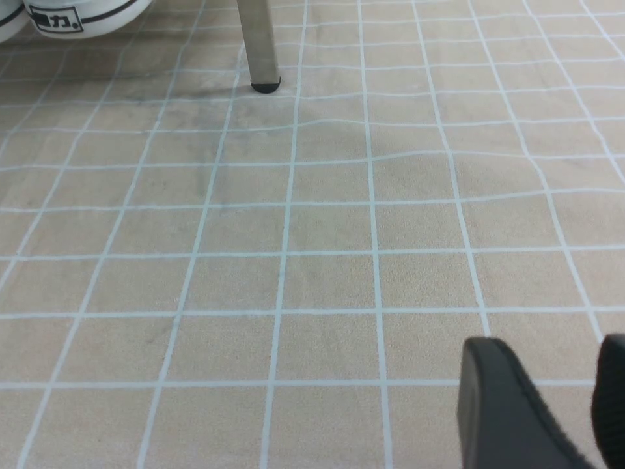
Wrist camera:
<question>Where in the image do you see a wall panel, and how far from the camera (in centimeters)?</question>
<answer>I don't see the wall panel anywhere in the frame.</answer>
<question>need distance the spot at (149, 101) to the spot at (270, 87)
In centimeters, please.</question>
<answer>Around 8.8 cm</answer>
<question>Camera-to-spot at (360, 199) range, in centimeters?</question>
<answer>Around 33.7 cm</answer>
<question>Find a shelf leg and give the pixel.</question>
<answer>(260, 45)</answer>
